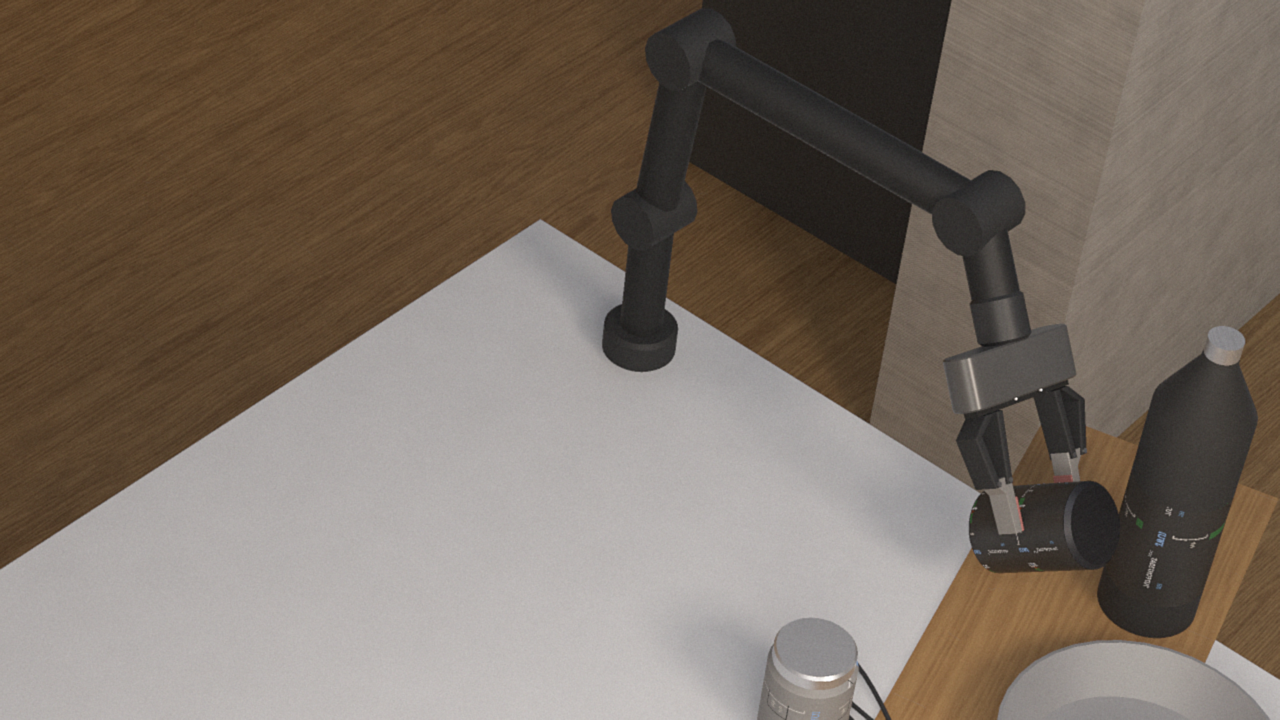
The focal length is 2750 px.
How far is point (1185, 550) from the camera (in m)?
2.324
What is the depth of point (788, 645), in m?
2.218
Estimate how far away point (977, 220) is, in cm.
226.3
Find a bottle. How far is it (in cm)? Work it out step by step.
Location: (1180, 491)
Edge pixels: (1132, 465), (1233, 497)
Apparent size = sqrt((1233 - 1132)^2 + (497 - 465)^2) = 106 px
Physical size: about 8.7 cm
Depth = focal length * physical size / apparent size = 2750 * 8.7 / 106 = 225.7 cm
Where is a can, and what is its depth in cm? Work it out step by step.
Location: (1050, 529)
Edge pixels: (968, 530), (1119, 524)
Apparent size = sqrt((1119 - 968)^2 + (530 - 524)^2) = 151 px
Physical size: about 12.6 cm
Depth = focal length * physical size / apparent size = 2750 * 12.6 / 151 = 229.5 cm
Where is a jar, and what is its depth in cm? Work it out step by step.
Location: (809, 672)
Edge pixels: (766, 665), (856, 680)
Apparent size = sqrt((856 - 766)^2 + (680 - 665)^2) = 91 px
Physical size: about 7.4 cm
Depth = focal length * physical size / apparent size = 2750 * 7.4 / 91 = 223.6 cm
